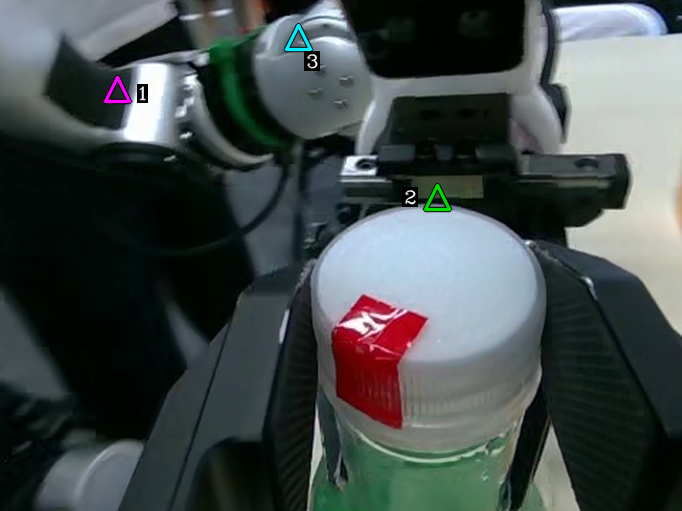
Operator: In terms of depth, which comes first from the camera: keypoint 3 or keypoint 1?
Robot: keypoint 3
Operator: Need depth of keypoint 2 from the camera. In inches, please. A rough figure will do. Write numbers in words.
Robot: six inches
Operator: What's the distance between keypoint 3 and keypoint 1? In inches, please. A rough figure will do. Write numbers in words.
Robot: five inches
